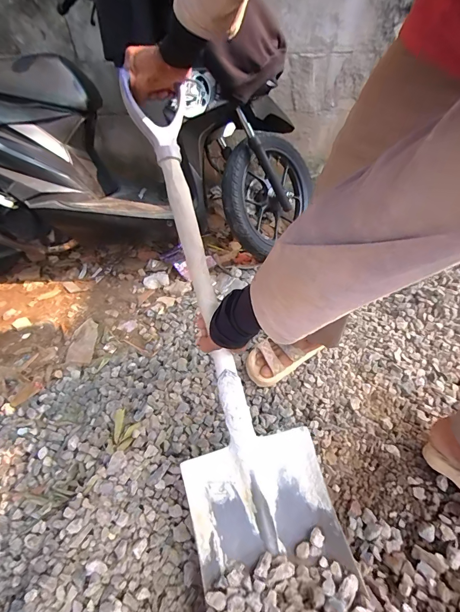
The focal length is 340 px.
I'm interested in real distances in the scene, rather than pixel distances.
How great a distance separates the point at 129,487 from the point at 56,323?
795 mm

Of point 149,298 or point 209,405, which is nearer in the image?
point 209,405

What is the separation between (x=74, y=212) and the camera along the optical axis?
1.181 metres

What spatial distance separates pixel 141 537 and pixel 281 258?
0.611m

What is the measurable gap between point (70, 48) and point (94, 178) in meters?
0.657

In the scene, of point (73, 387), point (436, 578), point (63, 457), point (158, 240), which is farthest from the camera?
point (158, 240)

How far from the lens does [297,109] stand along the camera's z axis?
1550mm

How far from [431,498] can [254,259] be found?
3.445 feet

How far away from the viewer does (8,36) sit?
1414 mm

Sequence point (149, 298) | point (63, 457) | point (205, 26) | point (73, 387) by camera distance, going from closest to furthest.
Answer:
1. point (205, 26)
2. point (63, 457)
3. point (73, 387)
4. point (149, 298)

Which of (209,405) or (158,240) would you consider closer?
(209,405)

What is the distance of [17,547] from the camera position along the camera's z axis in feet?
2.228

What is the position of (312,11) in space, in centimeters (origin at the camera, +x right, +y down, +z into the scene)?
(31.0, -110.9, 128.1)

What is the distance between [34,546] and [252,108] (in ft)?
4.371

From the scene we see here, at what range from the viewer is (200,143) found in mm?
1095

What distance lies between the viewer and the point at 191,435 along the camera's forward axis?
0.799 meters

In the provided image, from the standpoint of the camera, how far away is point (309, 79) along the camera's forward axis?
143.6 cm

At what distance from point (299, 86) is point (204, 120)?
0.670 meters

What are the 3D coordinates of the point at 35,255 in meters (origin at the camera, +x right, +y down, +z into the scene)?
(-0.866, -0.224, 1.513)

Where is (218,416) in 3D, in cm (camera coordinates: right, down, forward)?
(-2.9, 27.1, 83.5)

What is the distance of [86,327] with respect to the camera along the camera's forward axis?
1.265m

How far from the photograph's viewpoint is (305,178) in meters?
1.527

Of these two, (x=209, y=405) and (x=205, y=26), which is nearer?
(x=205, y=26)
